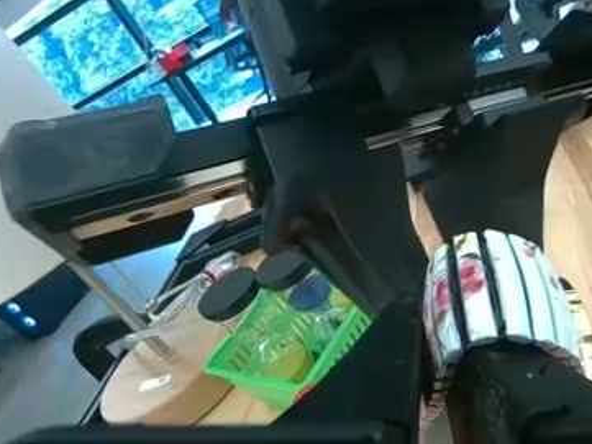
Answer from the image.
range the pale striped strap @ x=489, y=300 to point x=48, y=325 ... 3909mm.
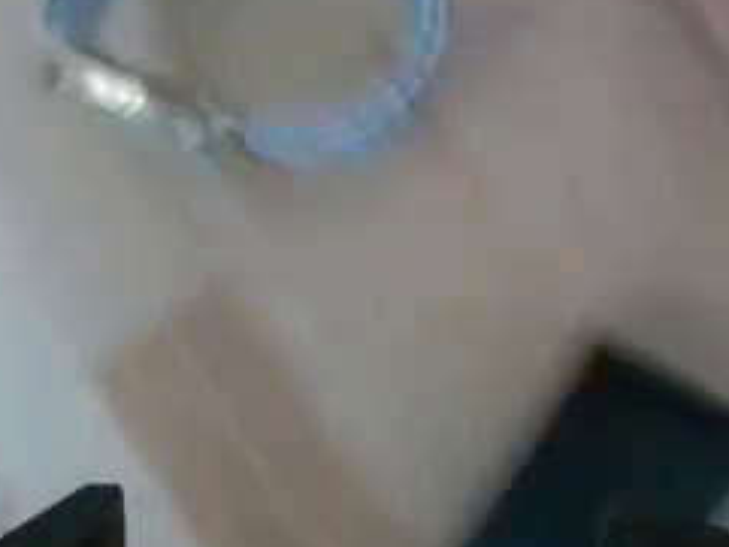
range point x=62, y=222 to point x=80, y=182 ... 9mm.
